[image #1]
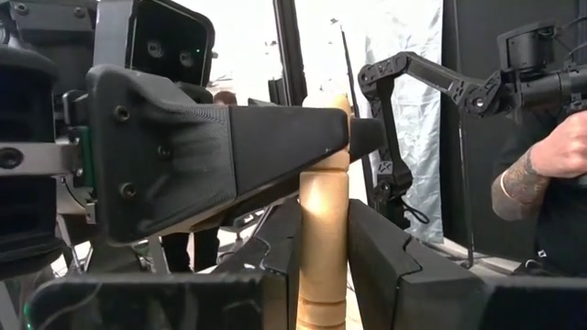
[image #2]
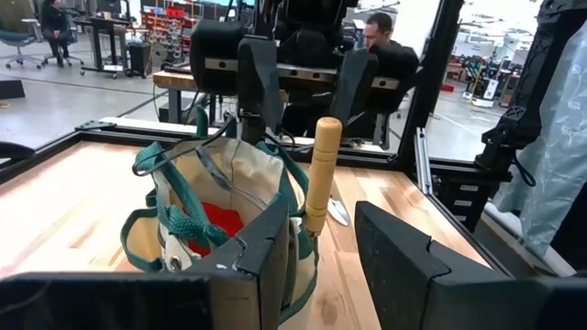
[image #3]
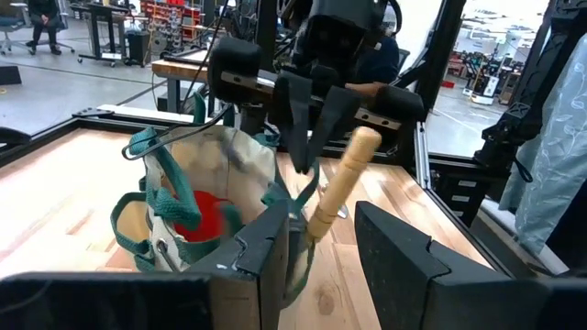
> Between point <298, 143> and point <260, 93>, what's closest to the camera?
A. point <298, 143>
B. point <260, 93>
A
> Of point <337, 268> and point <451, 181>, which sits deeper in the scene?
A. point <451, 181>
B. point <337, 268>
A
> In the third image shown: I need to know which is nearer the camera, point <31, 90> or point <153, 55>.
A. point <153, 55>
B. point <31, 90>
B
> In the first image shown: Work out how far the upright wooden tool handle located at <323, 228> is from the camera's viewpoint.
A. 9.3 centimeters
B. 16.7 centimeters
A
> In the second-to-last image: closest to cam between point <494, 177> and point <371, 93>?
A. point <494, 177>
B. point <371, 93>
B
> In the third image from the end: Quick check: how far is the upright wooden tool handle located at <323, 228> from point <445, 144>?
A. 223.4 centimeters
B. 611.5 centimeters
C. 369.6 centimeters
A
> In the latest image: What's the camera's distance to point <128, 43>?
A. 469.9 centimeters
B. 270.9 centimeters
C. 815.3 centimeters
A
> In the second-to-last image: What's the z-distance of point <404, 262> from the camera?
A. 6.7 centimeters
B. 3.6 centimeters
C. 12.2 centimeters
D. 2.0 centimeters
A
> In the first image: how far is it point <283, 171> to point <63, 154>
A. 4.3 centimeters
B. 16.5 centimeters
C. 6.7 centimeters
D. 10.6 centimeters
C
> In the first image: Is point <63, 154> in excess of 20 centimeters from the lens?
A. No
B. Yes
A
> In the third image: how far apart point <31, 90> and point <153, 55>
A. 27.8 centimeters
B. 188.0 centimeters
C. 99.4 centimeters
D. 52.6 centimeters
B
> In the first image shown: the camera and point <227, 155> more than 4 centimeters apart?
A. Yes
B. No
A
